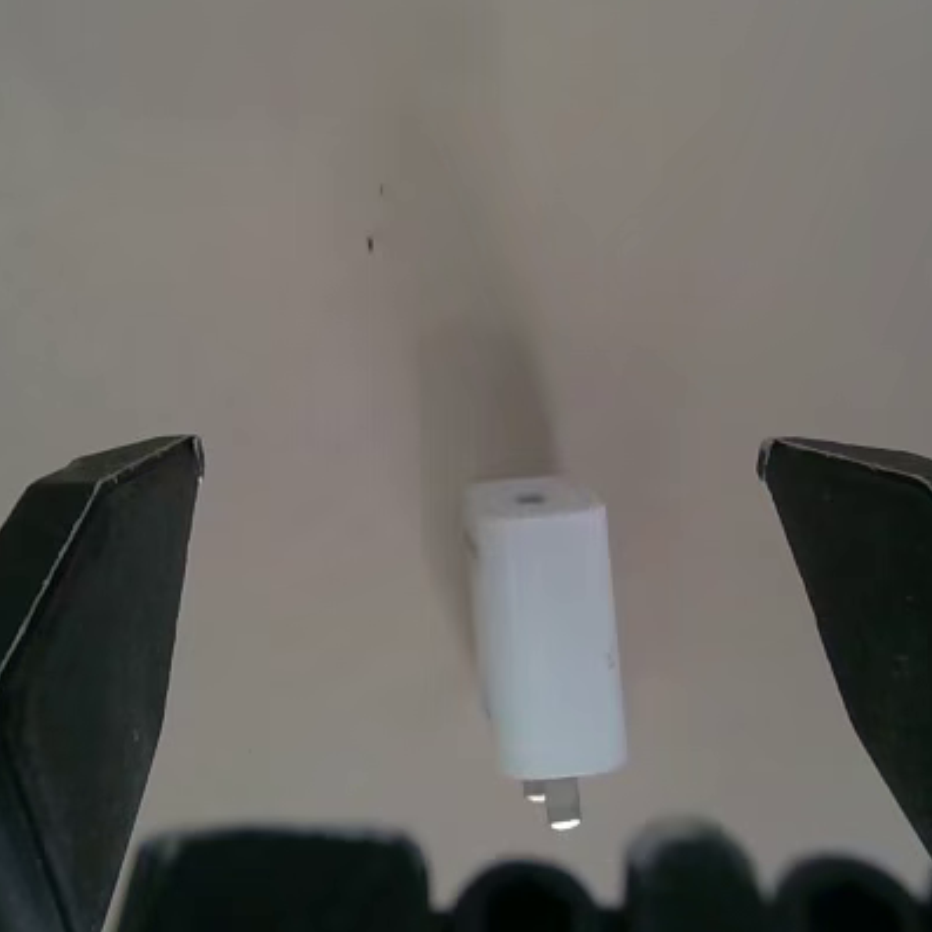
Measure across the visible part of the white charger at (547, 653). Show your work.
Real span ≈ 2.2 cm
Edge pixels: (480, 660), (618, 646)
Span in the image = sqrt((618 - 480)^2 + (660 - 646)^2) = 139 px
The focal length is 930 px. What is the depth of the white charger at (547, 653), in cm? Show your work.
Distance = focal length * real span / span in the image = 930 * 2.2 / 139 = 14.7 cm
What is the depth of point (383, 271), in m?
0.168
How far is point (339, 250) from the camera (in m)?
0.168
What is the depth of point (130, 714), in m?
0.078
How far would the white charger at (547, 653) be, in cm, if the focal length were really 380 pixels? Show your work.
Distance = focal length * real span / span in the image = 380 * 2.2 / 139 = 6.0 cm
